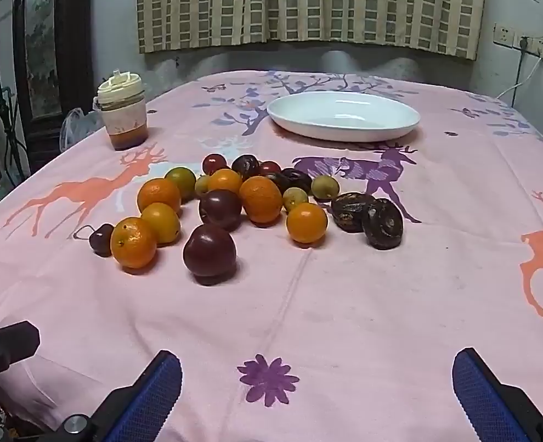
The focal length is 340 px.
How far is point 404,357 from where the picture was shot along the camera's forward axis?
17.5cm

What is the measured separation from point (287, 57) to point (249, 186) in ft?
3.874

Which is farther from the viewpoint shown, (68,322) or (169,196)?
(169,196)

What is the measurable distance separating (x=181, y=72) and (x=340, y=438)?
1610 millimetres

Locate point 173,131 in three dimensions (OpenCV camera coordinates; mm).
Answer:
(-174, -157, 560)

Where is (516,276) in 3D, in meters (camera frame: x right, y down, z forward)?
(0.205, 0.042, 0.227)

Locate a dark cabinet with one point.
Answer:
(47, 59)

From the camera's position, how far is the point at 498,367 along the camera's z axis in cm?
16.1

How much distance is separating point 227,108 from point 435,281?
54.3 cm

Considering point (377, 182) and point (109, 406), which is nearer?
point (109, 406)

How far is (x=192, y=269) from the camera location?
250 mm

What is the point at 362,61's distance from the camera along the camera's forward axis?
121.0 centimetres

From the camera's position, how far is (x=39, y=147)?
159.6cm

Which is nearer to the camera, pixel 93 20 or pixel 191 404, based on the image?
pixel 191 404

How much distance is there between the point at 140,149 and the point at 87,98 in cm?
140.7

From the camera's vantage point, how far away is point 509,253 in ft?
0.827

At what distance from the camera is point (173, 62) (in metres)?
1.430

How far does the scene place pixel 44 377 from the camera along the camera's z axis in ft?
0.564
